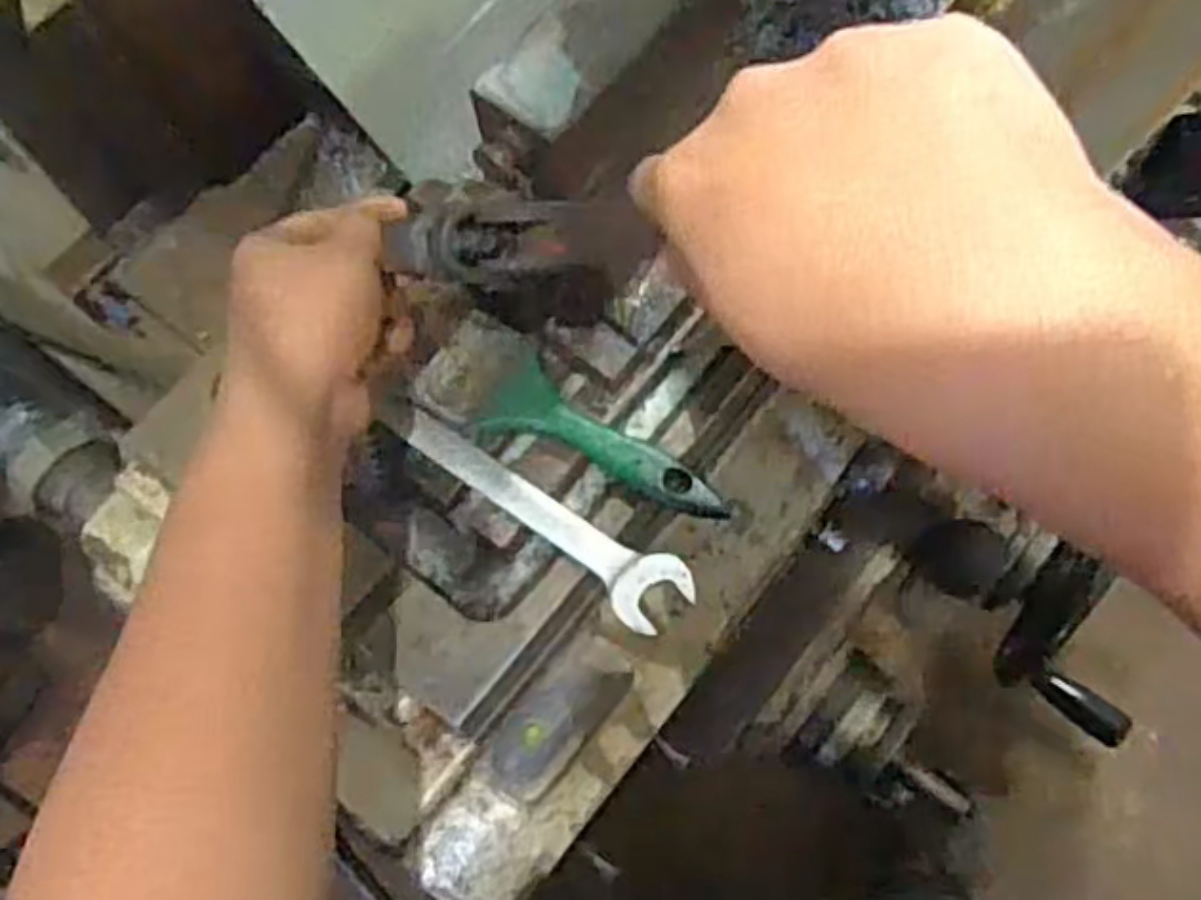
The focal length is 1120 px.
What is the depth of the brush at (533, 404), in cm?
58.1
